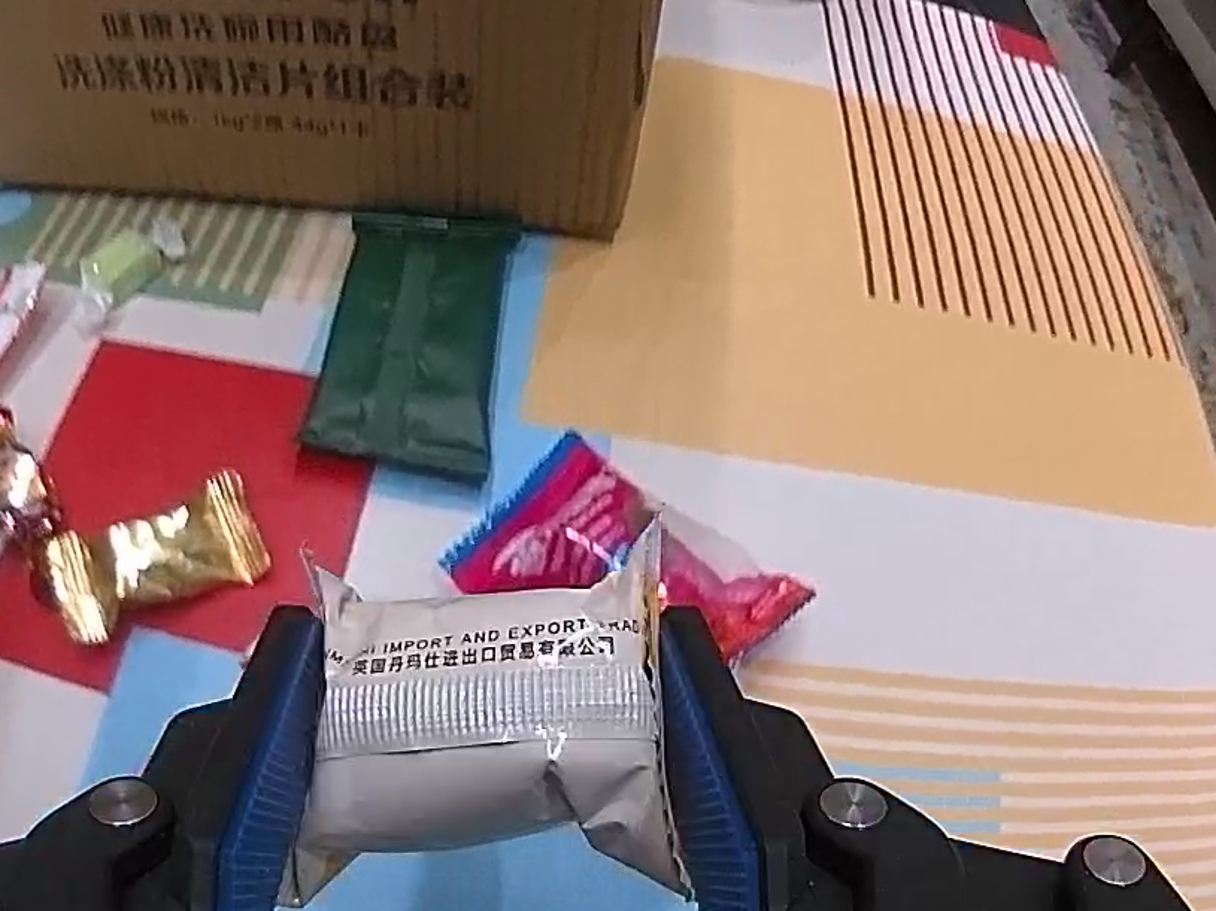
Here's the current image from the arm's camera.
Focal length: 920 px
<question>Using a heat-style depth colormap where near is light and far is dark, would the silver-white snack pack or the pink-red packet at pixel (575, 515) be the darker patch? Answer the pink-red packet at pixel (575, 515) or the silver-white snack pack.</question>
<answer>the pink-red packet</answer>
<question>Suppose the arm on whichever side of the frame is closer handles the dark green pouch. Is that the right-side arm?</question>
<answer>no</answer>
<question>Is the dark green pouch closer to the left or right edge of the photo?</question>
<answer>left</answer>
